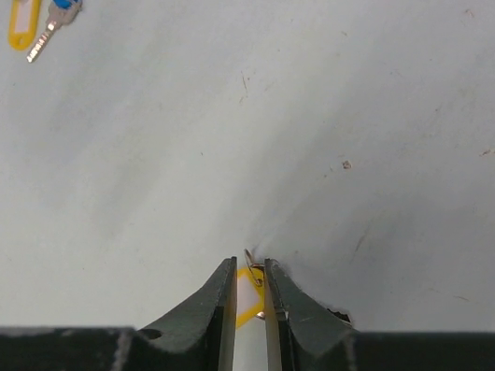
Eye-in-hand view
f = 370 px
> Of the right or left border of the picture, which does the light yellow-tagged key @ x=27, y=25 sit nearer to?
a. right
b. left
b
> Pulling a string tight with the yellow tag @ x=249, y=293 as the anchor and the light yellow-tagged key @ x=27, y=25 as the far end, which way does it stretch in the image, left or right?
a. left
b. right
a
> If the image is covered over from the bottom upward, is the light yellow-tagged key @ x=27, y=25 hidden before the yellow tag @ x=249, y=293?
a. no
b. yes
a
